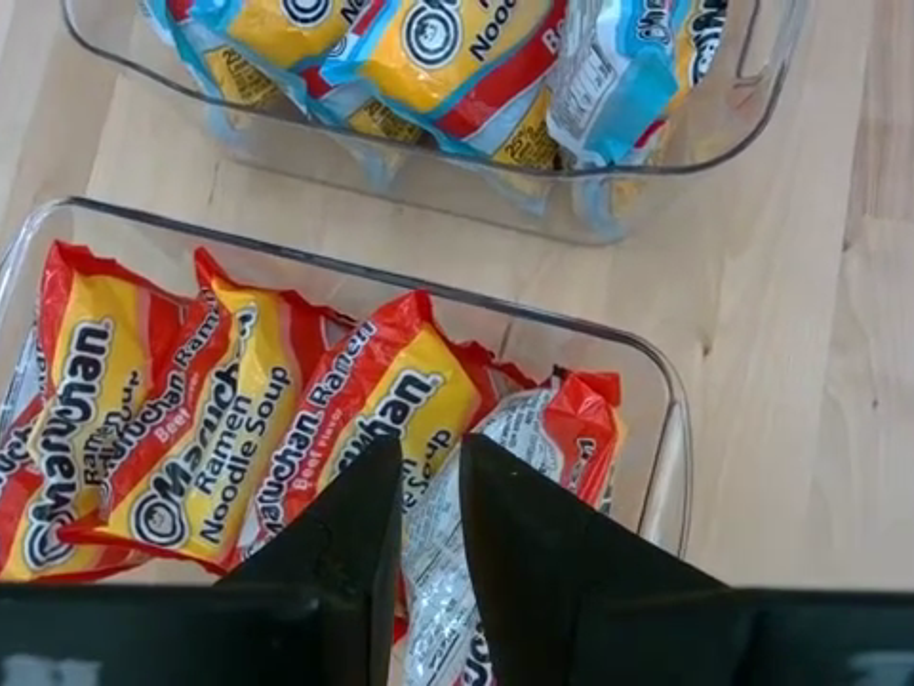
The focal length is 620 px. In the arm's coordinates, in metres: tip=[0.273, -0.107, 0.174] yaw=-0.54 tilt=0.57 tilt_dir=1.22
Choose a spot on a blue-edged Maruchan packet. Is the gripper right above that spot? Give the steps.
Blue-edged Maruchan packet: pixel (450, 58)
Spot straight below the gripper: (436, 468)
Offset right in the picture ~ 0.009 m
Offset up in the picture ~ 0.156 m
Picture right, in the arm's axes = (cos(yaw), sin(yaw)) = (cos(-0.54), sin(-0.54)) = (0.858, -0.514)
Picture up, in the arm's axes = (-sin(yaw), cos(yaw)) = (0.514, 0.858)
Move = offset right * picture right + offset up * picture up = 0.009 * (0.858, -0.514) + 0.156 * (0.514, 0.858) = (0.088, 0.129) m
Goal = tip + move = (0.273, -0.107) + (0.088, 0.129) = (0.361, 0.022) m
Length of the move = sqrt(0.088**2 + 0.129**2) = 0.156 m
Lined up (within 0.02 m)? 0.156 >= 0.02, so no
